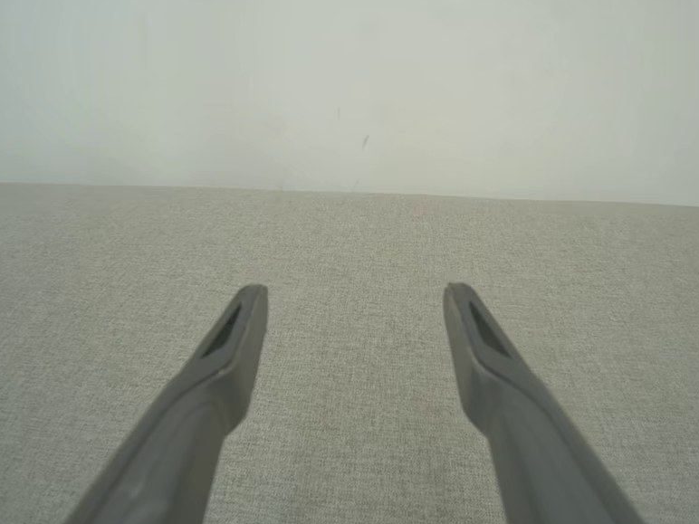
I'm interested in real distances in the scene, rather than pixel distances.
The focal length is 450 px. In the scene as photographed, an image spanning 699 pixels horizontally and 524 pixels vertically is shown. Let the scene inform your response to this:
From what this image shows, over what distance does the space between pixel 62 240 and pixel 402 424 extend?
29.8cm

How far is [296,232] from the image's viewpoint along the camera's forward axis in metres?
0.354

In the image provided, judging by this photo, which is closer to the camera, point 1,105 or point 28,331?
point 28,331

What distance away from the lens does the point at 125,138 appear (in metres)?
0.595

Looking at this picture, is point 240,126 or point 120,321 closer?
point 120,321

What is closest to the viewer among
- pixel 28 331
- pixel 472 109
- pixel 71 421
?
pixel 71 421

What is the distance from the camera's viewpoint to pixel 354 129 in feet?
1.802

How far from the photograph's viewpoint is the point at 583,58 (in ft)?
1.531

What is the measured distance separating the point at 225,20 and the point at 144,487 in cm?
54.3

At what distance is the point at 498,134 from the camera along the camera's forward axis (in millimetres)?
527

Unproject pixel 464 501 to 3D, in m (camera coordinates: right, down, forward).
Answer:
(0.048, 0.100, 0.184)

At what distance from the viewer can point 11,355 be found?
25.1cm

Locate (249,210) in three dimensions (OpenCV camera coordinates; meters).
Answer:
(-0.089, -0.046, 0.398)

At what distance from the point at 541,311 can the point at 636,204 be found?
0.247m

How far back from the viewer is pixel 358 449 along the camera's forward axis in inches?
7.98

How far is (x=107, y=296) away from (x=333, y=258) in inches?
5.85

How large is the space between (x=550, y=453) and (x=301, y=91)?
0.529m

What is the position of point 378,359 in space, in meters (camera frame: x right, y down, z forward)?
(0.016, 0.053, 0.243)

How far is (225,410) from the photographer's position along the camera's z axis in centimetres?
8.3

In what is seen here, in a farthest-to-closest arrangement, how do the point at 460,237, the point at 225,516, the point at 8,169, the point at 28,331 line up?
the point at 8,169 > the point at 460,237 > the point at 28,331 > the point at 225,516

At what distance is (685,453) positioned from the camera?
0.648 feet

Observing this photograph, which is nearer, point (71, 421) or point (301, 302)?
point (71, 421)

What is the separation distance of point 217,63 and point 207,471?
541 mm
